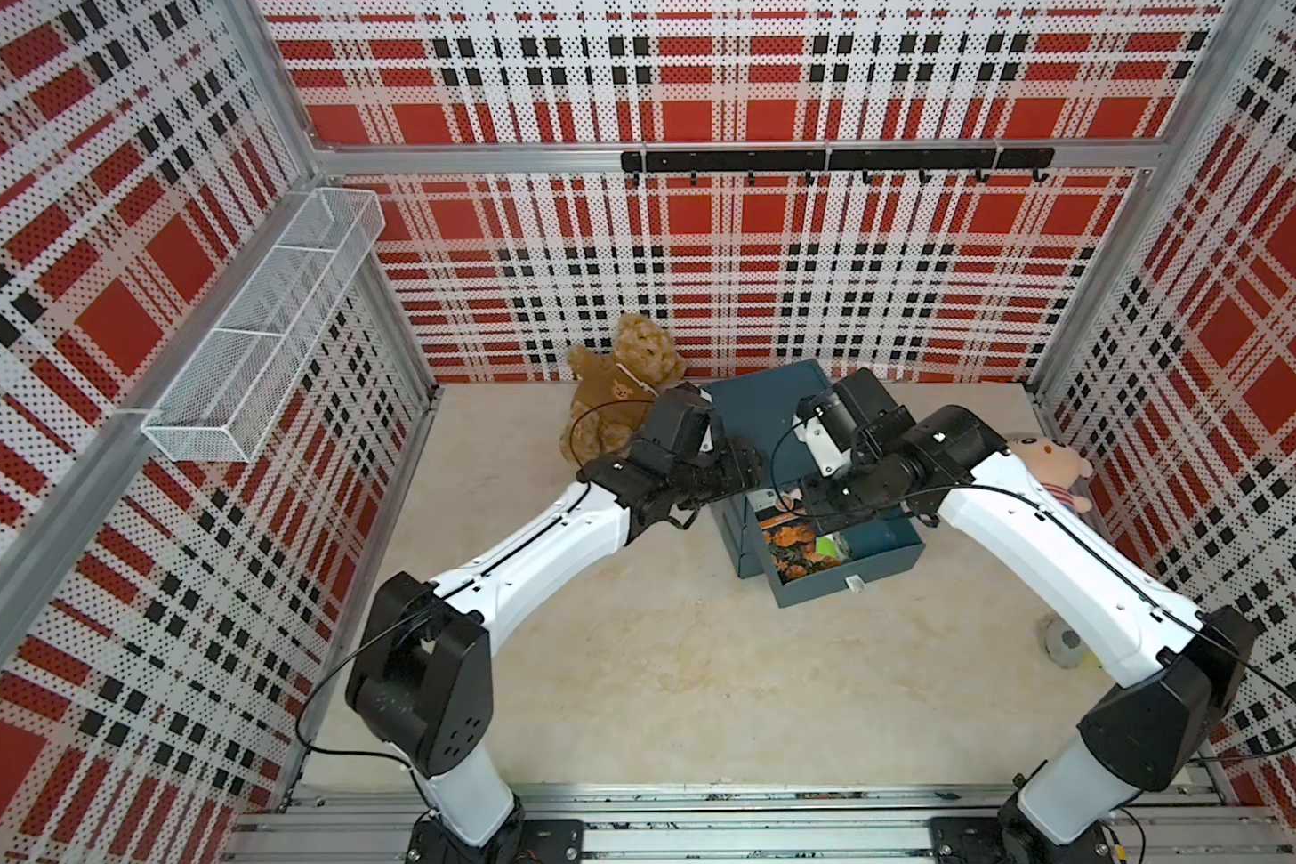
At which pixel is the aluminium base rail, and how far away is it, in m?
(680, 836), 0.775 m
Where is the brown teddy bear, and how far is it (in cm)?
(616, 389), 112.0 cm
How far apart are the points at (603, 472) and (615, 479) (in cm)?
1.5
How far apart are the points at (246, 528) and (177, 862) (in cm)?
35.8
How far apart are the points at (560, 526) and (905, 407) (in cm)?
32.4
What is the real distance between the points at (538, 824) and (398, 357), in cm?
80.5
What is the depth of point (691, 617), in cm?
94.3
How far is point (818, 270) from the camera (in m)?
1.108
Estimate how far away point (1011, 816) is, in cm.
66.5
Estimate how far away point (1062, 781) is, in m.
0.579
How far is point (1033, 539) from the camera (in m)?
0.476
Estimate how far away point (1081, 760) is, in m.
0.539
